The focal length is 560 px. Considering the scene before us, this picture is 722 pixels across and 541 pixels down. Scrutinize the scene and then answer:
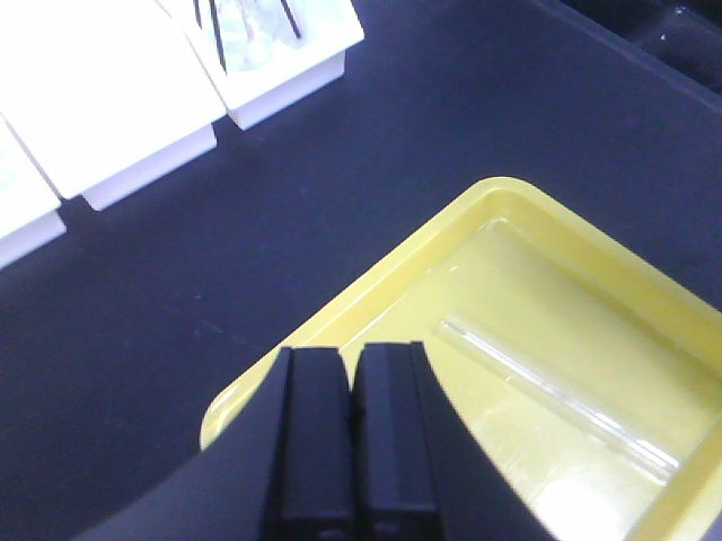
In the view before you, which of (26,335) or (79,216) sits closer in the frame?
(26,335)

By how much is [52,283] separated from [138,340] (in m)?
0.102

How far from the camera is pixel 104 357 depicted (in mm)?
439

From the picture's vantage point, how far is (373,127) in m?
0.556

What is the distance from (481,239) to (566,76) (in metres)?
0.232

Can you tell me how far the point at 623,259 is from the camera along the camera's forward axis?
0.421 m

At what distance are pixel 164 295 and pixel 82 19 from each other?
0.257 metres

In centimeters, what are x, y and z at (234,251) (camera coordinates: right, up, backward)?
(-10.1, -0.3, -48.5)

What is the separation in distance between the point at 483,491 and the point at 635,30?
104.0 centimetres

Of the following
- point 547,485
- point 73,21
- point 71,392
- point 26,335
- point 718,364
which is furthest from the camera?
point 73,21

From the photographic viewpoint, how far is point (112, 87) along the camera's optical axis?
48.0 cm

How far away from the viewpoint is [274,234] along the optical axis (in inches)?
19.39

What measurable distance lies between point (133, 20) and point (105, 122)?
0.100 metres

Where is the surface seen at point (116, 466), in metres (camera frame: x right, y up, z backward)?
(-0.164, -0.154, -0.395)

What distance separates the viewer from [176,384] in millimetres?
423

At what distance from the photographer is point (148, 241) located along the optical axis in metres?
0.497

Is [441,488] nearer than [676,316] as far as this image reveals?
Yes

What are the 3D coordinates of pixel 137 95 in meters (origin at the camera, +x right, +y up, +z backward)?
(-0.185, 0.134, -0.487)

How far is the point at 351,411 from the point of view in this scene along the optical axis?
0.094 metres

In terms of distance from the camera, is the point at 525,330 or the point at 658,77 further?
the point at 658,77

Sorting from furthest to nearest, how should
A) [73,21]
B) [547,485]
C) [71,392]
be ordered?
[73,21]
[71,392]
[547,485]

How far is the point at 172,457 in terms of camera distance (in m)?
0.395

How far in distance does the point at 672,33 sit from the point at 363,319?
2.906ft
